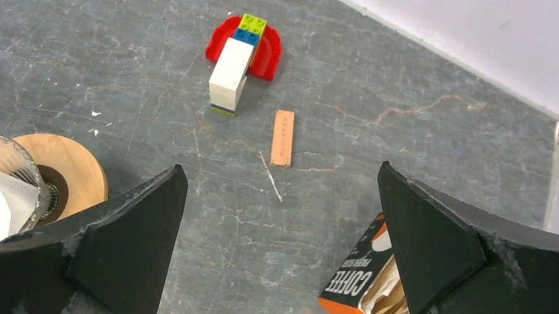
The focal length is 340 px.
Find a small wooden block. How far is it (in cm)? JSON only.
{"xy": [283, 129], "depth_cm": 44.2}
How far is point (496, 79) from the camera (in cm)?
55.7
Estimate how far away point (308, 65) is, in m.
0.499
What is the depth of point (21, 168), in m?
0.248
